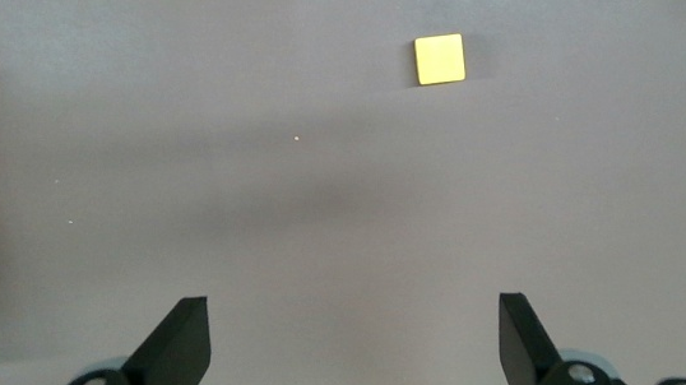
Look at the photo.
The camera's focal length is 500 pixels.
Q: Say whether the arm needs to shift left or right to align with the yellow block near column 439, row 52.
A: Looks like right.
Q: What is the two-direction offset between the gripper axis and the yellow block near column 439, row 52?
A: Move 70mm to the right and 93mm up.
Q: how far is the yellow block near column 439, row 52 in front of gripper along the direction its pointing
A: Approximately 376mm.
